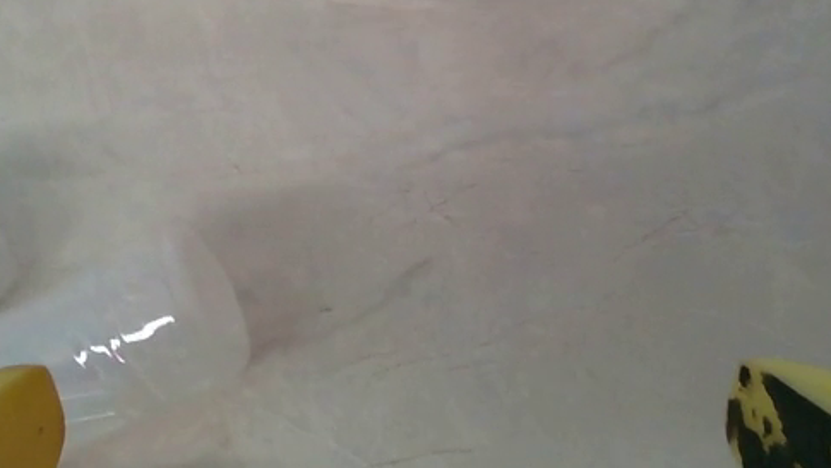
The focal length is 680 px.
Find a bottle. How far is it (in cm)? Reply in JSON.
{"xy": [139, 331], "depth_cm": 19.9}
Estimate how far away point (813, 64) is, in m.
0.299
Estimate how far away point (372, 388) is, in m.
0.234
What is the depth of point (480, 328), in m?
0.243
